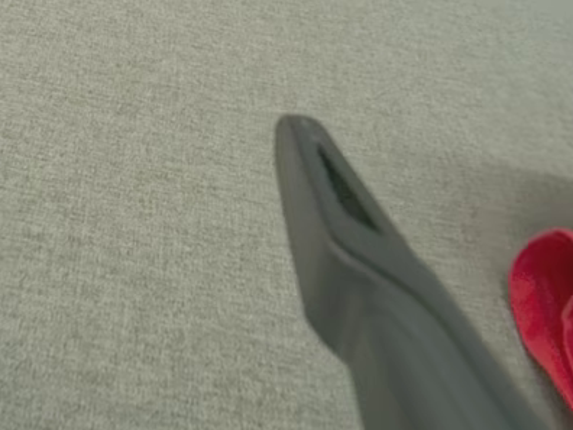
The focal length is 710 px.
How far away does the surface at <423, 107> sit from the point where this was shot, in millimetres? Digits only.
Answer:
301
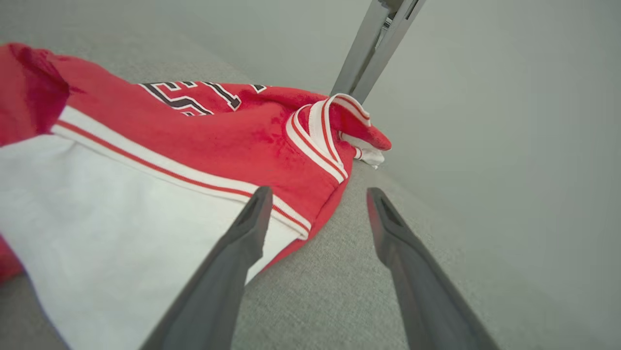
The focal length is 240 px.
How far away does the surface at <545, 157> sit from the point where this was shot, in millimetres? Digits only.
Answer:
409
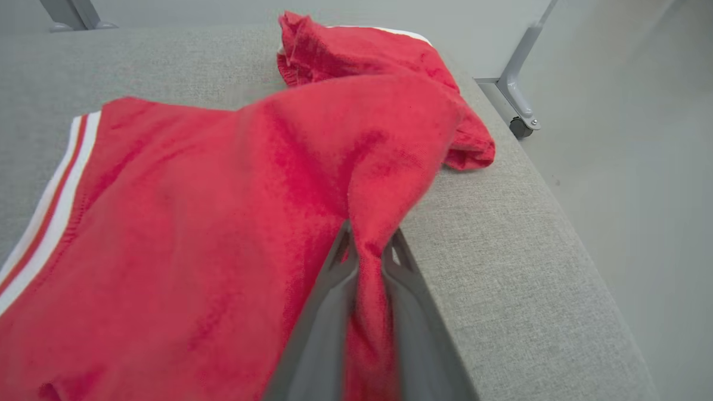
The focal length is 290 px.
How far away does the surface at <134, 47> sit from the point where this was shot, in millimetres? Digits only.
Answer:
259
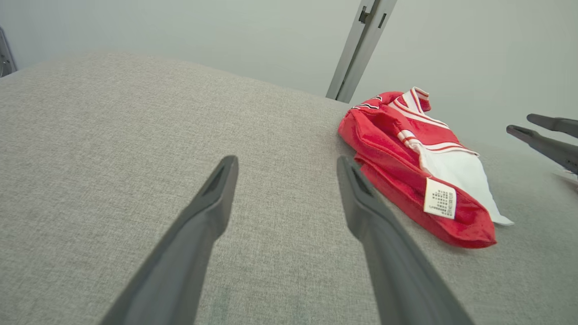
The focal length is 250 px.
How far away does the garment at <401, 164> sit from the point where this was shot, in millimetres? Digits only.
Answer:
240
